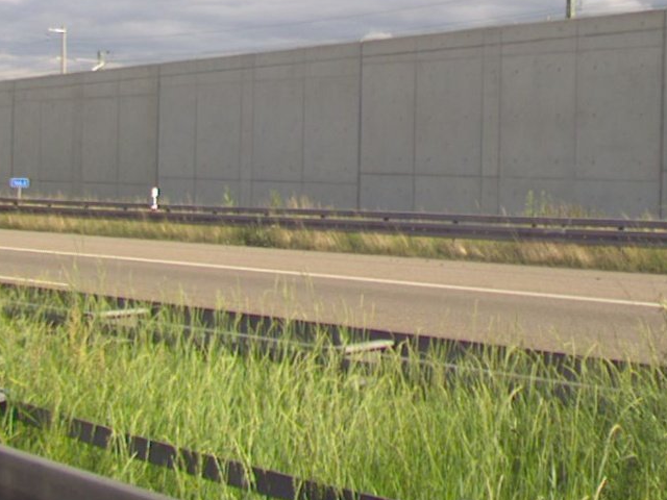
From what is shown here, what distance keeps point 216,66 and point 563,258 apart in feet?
63.5

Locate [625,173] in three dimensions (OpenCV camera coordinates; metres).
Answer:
(7.44, -1.88, 26.04)

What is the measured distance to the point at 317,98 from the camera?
3319cm

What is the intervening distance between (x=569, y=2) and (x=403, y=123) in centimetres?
3752

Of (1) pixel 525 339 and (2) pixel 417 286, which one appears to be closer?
(1) pixel 525 339

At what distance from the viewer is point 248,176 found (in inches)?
1397

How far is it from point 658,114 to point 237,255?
1095cm

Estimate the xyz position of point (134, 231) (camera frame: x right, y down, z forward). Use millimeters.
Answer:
(-5606, -537, 29937)

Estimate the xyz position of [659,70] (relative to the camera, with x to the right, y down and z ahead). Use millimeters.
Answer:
(8119, -4343, 25272)

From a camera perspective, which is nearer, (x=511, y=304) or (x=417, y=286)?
(x=511, y=304)

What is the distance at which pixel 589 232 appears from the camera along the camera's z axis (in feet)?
65.9

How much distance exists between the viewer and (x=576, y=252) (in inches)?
790

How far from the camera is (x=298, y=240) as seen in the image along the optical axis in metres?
25.3

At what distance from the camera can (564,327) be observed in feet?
37.2

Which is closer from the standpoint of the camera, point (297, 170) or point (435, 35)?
point (435, 35)

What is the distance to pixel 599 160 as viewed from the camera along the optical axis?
26565 mm

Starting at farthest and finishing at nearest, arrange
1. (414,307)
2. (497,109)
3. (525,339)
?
(497,109)
(414,307)
(525,339)

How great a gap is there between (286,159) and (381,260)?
501 inches

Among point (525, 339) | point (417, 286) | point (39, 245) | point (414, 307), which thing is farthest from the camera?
point (39, 245)

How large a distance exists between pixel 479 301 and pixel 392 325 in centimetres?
300

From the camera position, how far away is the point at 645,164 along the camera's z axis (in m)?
25.7

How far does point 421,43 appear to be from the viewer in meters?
30.2

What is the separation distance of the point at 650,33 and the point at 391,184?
921 centimetres
